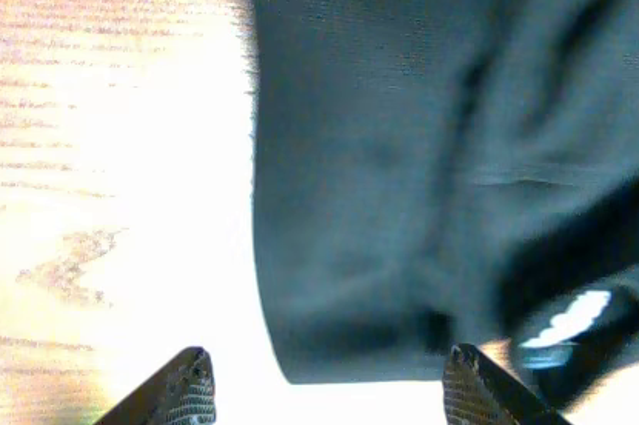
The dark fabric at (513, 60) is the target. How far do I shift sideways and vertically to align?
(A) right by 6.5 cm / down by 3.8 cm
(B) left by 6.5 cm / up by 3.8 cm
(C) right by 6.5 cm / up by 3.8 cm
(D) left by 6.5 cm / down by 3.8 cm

(C) right by 6.5 cm / up by 3.8 cm

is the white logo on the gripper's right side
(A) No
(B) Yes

(B) Yes

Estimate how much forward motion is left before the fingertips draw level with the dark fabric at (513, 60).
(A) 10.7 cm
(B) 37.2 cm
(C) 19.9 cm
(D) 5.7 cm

(A) 10.7 cm

